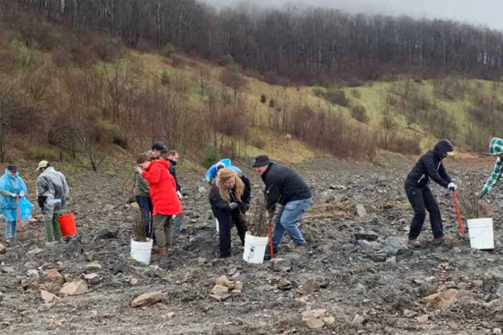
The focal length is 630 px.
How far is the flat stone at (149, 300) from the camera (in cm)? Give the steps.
Opposite edges: (129, 303), (165, 295)
True size ≈ 34.2 cm
Apparent size = sqrt((165 - 129)^2 + (303 - 295)^2) = 37 px
Depth = focal length * true size / apparent size = 630 * 34.2 / 37 = 582.3 cm
